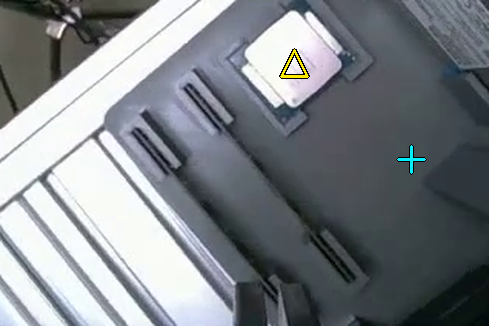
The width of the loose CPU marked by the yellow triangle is 4.9 centimetres.
